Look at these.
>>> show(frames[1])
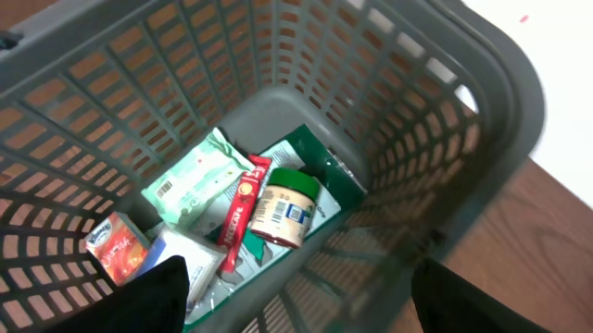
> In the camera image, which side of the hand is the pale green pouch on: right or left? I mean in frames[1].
left
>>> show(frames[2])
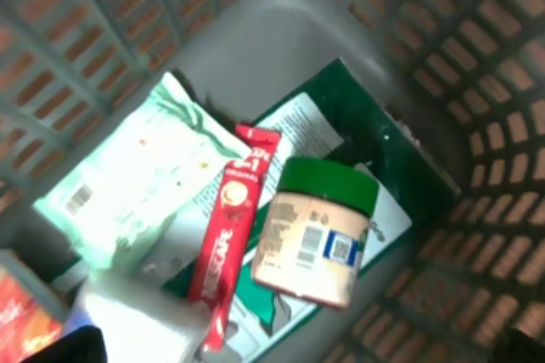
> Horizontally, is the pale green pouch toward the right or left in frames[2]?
left
